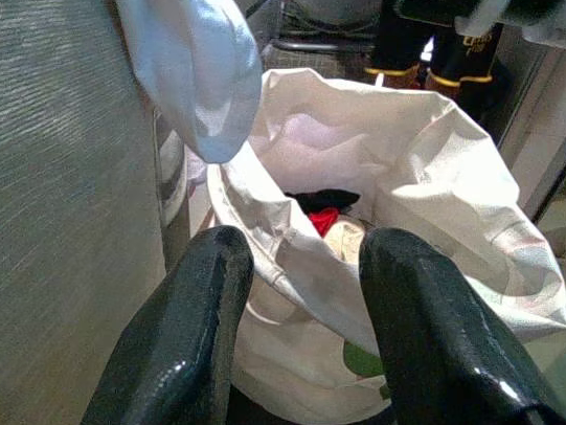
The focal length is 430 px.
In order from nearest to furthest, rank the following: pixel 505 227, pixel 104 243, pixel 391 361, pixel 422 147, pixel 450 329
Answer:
pixel 450 329 → pixel 391 361 → pixel 104 243 → pixel 505 227 → pixel 422 147

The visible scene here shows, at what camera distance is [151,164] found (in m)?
0.242

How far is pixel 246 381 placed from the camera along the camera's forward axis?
565mm

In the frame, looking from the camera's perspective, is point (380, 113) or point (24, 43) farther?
point (380, 113)

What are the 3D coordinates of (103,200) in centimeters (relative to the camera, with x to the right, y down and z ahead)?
(-8.2, -0.5, 18.9)

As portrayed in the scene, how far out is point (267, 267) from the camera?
15.53 inches

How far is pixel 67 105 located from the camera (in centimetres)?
15.3

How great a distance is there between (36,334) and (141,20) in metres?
0.136

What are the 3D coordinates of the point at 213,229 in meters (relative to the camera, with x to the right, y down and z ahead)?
(-0.015, 0.004, 0.092)

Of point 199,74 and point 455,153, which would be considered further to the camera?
point 455,153

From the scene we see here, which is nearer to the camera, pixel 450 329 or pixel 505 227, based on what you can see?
pixel 450 329

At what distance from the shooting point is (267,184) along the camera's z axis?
15.80 inches

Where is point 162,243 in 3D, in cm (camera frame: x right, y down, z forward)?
(-8.7, 2.3, 30.3)

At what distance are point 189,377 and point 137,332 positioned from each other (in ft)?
0.042

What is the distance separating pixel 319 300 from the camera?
14.89 inches

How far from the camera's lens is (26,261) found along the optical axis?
0.473ft

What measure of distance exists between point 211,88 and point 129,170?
5.9 cm

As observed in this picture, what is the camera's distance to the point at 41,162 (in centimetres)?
14.3

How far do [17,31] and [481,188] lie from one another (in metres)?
0.503

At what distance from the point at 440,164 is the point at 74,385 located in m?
0.526

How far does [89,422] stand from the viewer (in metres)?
0.056

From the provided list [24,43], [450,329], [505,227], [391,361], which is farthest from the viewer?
[505,227]
